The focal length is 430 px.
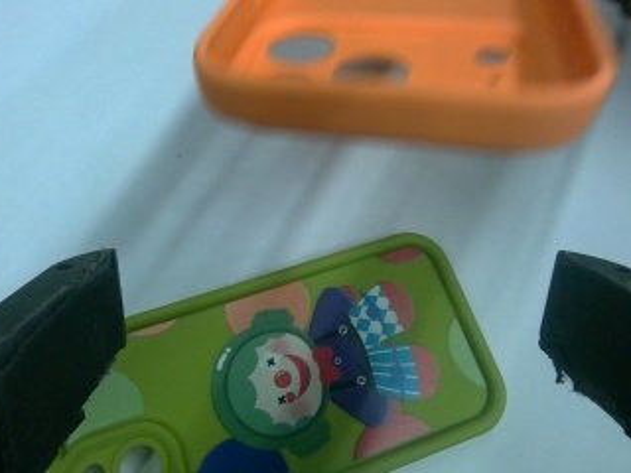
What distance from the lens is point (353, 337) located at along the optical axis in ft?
0.50

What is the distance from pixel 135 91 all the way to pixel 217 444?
155mm

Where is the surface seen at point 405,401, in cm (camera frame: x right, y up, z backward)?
(3.1, -5.7, -14.8)

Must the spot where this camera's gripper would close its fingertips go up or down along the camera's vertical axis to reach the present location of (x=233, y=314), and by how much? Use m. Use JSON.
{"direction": "down", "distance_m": 0.020}

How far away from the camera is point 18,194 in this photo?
6.76 inches

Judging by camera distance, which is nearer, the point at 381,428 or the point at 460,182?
the point at 381,428

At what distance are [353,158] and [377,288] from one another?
0.06 meters

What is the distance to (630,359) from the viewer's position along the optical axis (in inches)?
2.93

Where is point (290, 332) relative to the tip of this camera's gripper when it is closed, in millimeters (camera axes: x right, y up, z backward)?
(-13, -26, -38)

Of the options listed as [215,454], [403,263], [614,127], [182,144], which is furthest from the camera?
[614,127]

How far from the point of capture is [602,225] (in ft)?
0.63

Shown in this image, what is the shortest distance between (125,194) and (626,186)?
0.22m

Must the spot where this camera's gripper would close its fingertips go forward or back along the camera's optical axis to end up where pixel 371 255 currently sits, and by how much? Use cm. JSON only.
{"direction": "forward", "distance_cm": 5.1}

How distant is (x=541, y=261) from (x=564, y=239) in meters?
0.02

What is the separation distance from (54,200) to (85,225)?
0.061ft

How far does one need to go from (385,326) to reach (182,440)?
0.259 feet

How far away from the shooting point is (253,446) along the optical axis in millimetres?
138

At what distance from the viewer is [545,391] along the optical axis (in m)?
0.17

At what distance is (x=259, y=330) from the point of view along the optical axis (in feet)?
0.50

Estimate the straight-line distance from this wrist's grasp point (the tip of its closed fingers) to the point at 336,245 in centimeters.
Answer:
6.4

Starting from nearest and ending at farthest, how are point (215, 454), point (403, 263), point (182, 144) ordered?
1. point (215, 454)
2. point (403, 263)
3. point (182, 144)

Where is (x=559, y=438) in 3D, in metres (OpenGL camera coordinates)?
(0.089, -0.074, -0.161)

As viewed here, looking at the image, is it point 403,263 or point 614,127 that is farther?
point 614,127

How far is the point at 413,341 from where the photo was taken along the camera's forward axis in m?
0.15

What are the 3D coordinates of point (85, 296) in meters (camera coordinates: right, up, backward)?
(-0.040, -0.011, -0.073)

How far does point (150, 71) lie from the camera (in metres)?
0.20

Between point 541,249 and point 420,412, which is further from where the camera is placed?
point 541,249
